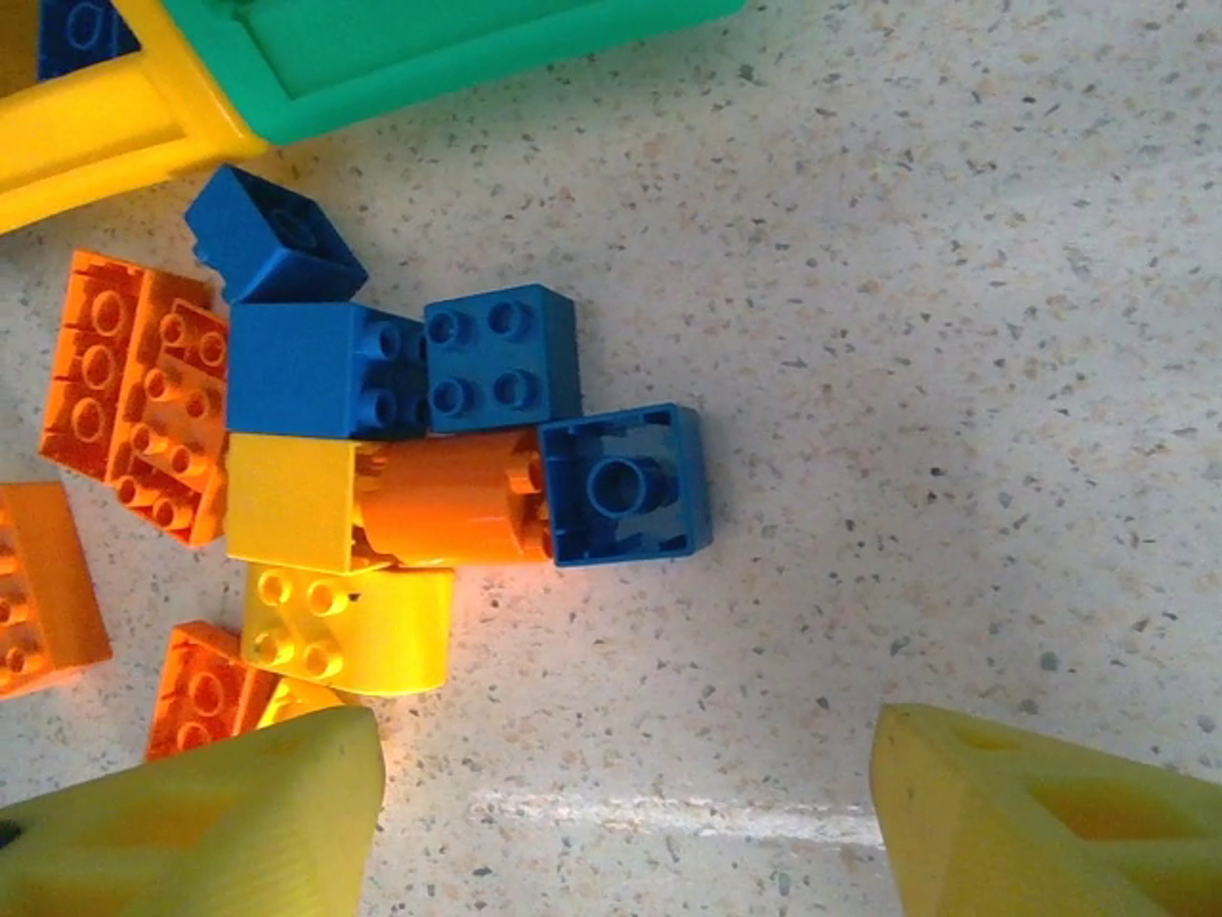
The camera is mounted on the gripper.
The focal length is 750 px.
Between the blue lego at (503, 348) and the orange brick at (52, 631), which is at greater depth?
orange brick
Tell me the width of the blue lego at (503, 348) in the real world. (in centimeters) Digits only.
3.5
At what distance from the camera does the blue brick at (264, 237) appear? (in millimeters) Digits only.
181
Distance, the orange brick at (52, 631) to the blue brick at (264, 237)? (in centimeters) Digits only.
14.9
